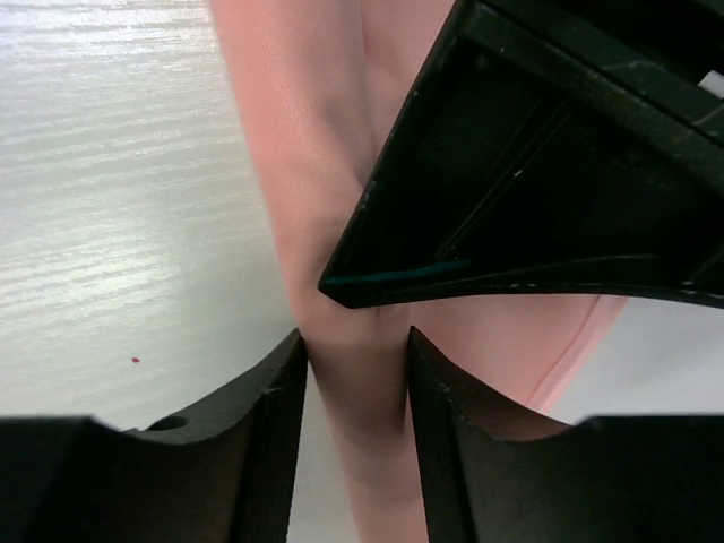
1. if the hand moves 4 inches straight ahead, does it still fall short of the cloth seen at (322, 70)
no
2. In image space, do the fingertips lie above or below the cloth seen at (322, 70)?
below
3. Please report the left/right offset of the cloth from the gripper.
left 0.3 inches
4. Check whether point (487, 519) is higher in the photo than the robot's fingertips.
no
